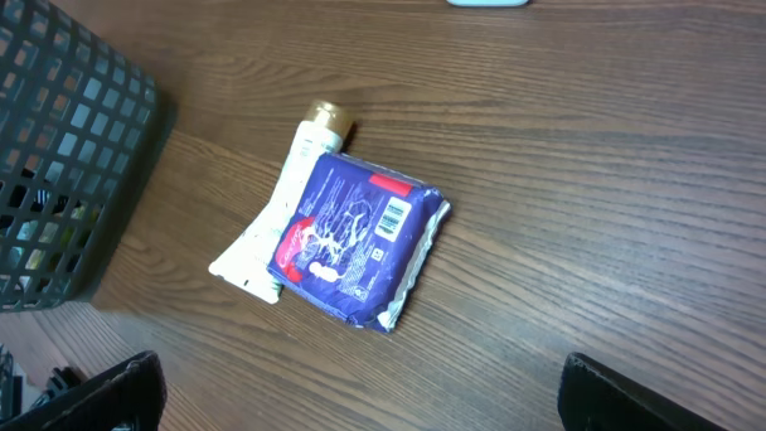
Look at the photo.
If a laser pointer's dot moved from the white tube located at x=241, y=265 to the white barcode located at x=394, y=214 on a screen displaying this picture, would it travel left or right? right
If this photo were mirrored horizontally, would the white tube located at x=241, y=265 appear to the right or left of the white barcode located at x=394, y=214? right
